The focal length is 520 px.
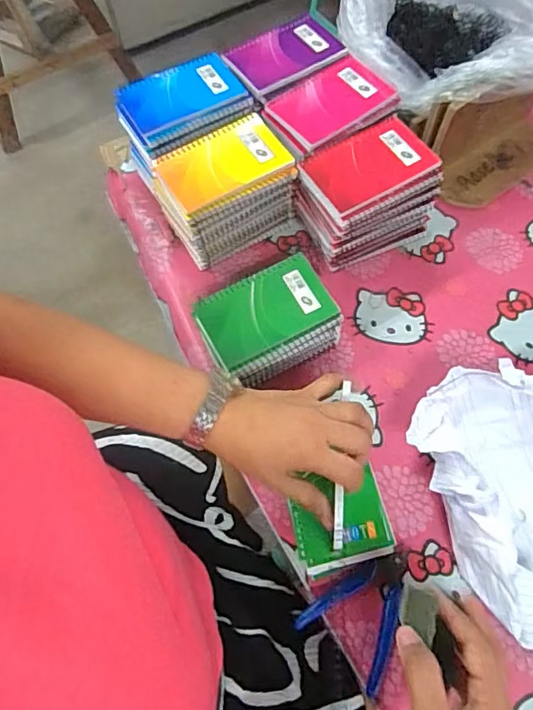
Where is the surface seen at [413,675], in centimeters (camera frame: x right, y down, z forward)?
(9.5, 20.4, 34.7)

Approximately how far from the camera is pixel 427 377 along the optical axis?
57.1 cm

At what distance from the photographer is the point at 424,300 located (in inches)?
23.89

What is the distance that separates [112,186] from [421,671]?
626mm

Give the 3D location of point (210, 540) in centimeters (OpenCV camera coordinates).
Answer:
(-6.0, 19.4, 56.5)

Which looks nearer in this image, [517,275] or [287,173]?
[287,173]

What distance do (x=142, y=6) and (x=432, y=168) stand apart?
5.029 ft

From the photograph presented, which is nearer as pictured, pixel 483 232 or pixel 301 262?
pixel 301 262

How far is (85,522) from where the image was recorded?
275mm

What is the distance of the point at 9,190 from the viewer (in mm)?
1540

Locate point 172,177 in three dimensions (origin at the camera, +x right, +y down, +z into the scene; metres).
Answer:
(-0.098, -0.188, 0.529)

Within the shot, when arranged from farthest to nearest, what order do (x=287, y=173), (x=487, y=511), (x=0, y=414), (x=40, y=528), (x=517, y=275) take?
(x=517, y=275) → (x=287, y=173) → (x=487, y=511) → (x=0, y=414) → (x=40, y=528)

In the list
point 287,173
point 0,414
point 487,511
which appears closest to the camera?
point 0,414

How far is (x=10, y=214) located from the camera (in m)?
1.515

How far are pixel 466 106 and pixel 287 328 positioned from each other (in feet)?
1.070

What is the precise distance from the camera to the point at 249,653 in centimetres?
49.9

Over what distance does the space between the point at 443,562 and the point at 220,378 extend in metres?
0.283

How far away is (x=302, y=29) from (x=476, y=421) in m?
0.508

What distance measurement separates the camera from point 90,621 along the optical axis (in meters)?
0.248

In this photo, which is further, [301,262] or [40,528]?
[301,262]

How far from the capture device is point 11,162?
62.17 inches

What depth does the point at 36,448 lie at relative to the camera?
279 millimetres

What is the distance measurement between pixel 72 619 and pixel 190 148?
0.470 m
